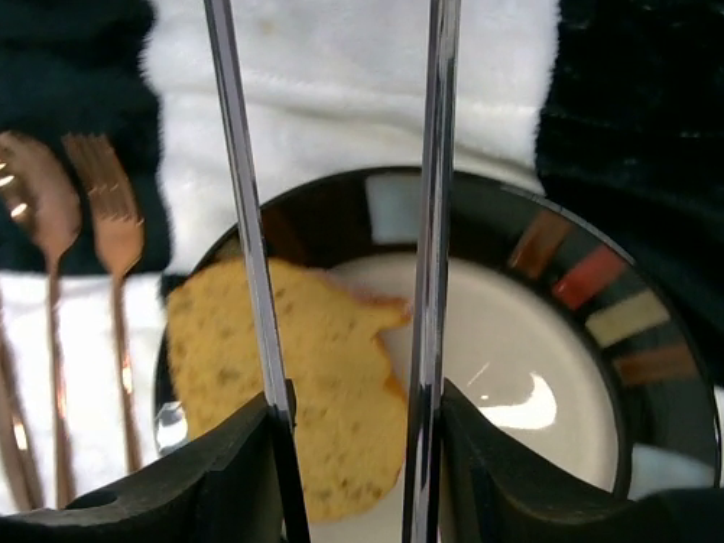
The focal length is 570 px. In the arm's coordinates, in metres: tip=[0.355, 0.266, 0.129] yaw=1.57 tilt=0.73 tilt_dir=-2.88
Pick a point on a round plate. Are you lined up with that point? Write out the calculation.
Round plate: pixel (567, 347)
Where the gripper would land if it went straight down: (407, 341)
Error right in the picture ~ 0.058 m
Error up in the picture ~ -0.004 m
Picture right, in the arm's axes = (cos(yaw), sin(yaw)) = (cos(1.57), sin(1.57)) = (0.001, 1.000)
Picture up, in the arm's axes = (-sin(yaw), cos(yaw)) = (-1.000, 0.001)
Move = error right * picture right + error up * picture up = 0.058 * (0.001, 1.000) + (-0.004) * (-1.000, 0.001) = (0.004, 0.058) m
New position = tip + move = (0.355, 0.266) + (0.004, 0.058) = (0.359, 0.324) m
Length of the move = sqrt(0.004**2 + 0.058**2) = 0.058 m
Lined up (within 0.02 m)? 0.058 >= 0.02, so no
